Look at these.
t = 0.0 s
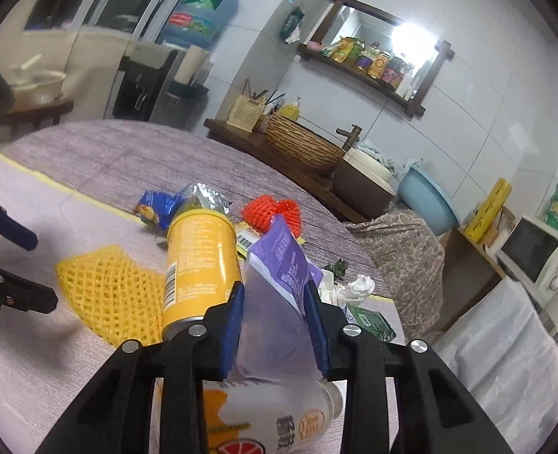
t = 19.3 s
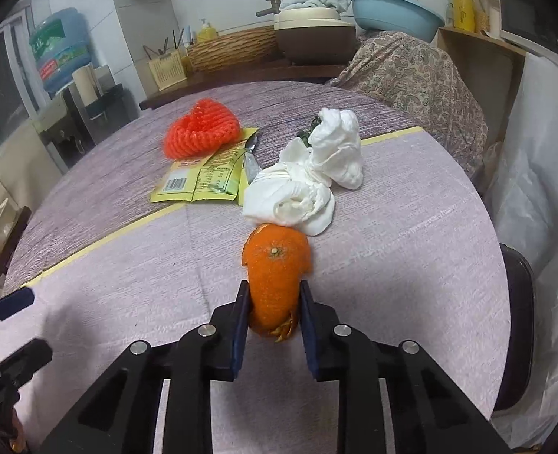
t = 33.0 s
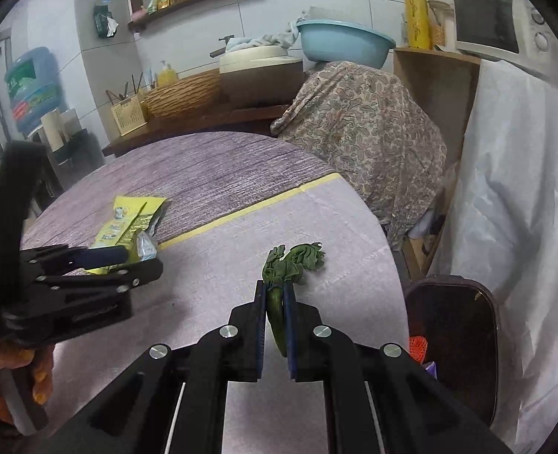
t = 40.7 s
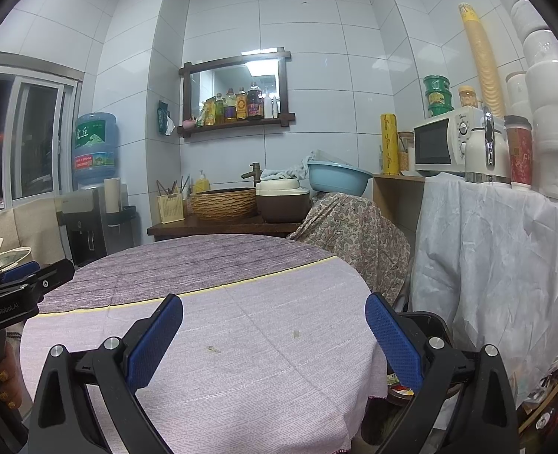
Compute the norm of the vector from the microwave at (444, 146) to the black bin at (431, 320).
~65.4 centimetres.
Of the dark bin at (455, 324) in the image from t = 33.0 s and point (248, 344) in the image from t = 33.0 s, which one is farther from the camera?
The dark bin at (455, 324) in the image from t = 33.0 s.
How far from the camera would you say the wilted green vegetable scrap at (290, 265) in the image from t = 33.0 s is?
~14.1 centimetres.
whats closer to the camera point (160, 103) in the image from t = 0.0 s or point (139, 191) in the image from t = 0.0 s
Point (139, 191) in the image from t = 0.0 s.
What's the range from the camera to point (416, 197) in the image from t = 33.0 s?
~72.9 centimetres.
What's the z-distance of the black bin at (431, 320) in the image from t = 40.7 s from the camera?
~49.1 centimetres.
